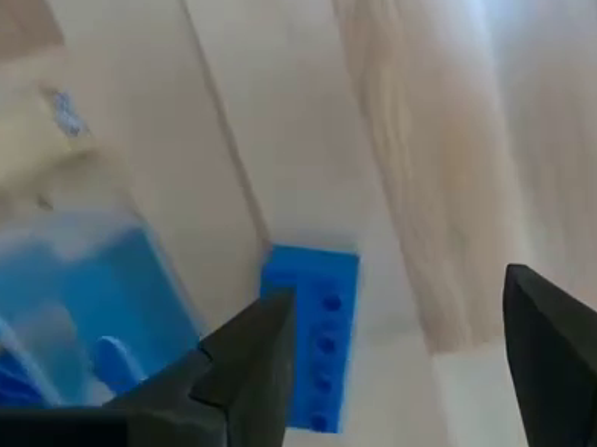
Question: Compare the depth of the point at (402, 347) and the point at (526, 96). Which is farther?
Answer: The point at (402, 347).

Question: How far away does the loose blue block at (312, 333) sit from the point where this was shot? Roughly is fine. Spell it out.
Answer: Seventeen centimetres.

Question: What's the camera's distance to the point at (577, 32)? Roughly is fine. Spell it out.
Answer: Fourteen centimetres.

